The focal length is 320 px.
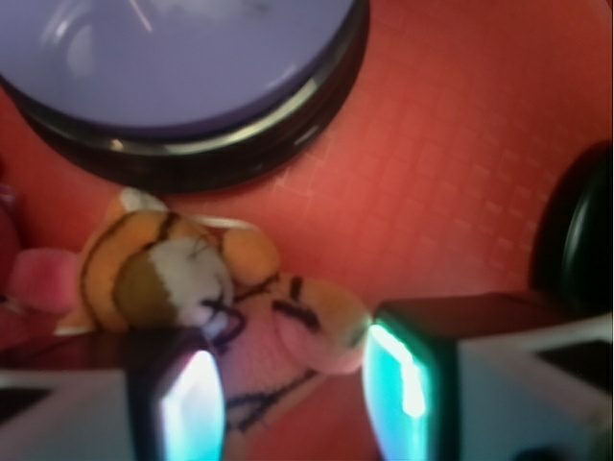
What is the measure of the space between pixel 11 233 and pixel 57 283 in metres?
0.016

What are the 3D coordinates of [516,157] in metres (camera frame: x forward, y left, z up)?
(0.090, -0.067, 0.023)

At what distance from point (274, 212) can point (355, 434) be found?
0.224 ft

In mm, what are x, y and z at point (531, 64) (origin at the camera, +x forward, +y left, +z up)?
(89, -74, 52)

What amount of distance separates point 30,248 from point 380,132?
3.70 inches

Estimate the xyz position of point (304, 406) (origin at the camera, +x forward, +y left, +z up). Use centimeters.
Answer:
(8.6, -0.4, -4.8)

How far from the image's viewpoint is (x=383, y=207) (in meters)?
0.085

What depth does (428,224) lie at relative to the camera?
87 mm

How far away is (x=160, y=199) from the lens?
0.076 m

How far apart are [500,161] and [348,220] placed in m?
0.050

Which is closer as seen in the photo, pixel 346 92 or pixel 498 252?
pixel 346 92

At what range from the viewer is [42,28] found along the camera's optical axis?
0.043 m

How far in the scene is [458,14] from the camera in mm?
85

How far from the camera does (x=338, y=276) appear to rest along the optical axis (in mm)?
84

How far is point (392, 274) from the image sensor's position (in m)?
0.087

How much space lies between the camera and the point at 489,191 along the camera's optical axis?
90 mm

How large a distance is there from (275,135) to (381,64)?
43 mm

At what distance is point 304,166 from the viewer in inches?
3.19

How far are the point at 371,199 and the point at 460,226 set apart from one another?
2.8 centimetres
